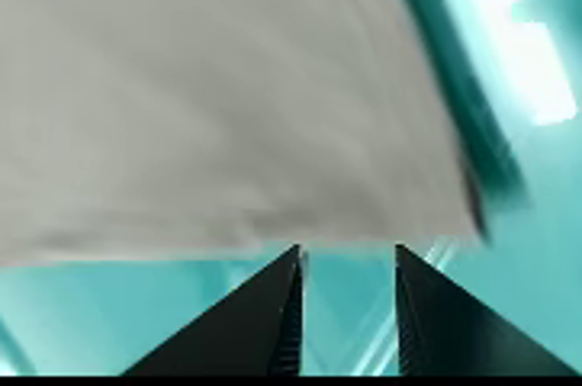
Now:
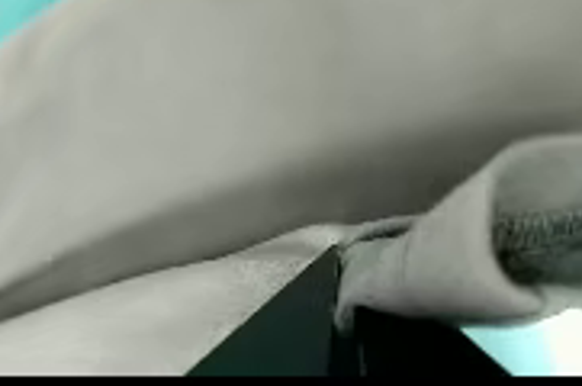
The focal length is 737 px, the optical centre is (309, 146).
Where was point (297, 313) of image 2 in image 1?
on the gripper
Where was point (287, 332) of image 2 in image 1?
on the gripper
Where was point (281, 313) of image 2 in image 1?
on the gripper
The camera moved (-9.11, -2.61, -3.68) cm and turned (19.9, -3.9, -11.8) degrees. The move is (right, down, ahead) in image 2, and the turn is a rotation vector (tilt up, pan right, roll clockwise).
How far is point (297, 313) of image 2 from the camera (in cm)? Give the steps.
Match in image 1: it moves with the camera, so can't triangulate
Depth ≈ 12.6 cm
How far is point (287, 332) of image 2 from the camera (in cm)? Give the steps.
Match in image 1: it moves with the camera, so can't triangulate
Depth ≈ 11.9 cm
